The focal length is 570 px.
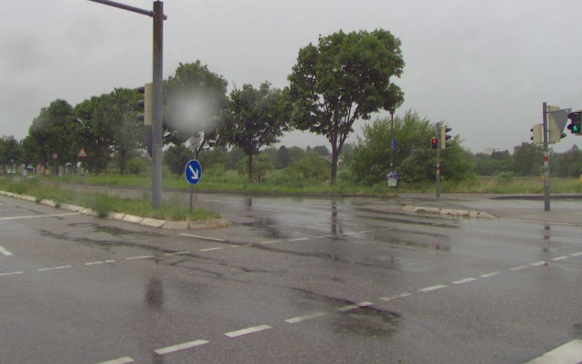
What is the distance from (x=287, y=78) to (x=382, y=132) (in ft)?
35.9

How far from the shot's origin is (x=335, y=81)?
3241cm

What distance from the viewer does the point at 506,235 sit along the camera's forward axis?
39.0 feet

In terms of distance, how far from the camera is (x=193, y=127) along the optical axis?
1984 inches

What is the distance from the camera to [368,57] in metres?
32.7

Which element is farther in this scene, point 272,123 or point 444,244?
point 272,123

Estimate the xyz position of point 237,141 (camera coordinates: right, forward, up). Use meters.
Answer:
(-3.91, 40.83, 2.78)

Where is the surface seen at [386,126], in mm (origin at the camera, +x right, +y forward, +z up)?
(6845, 42837, 3908)

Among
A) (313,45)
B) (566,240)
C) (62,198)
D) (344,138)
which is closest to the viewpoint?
(566,240)

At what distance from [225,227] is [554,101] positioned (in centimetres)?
1239

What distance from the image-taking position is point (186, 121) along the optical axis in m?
46.1

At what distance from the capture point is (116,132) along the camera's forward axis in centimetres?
6357

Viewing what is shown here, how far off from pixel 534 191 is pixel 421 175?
28.4 feet

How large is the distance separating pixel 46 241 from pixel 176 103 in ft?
116

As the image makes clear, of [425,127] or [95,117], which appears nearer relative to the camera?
[425,127]

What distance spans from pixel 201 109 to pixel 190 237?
116 feet

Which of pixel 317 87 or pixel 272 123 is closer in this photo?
pixel 317 87

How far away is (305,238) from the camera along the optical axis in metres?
11.1

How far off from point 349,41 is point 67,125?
1733 inches

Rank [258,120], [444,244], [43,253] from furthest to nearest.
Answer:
[258,120] → [444,244] → [43,253]

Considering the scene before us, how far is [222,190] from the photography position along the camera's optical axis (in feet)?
105

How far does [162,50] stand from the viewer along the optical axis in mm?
15016

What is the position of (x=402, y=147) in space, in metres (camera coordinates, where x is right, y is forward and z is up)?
(7.46, 40.41, 2.33)
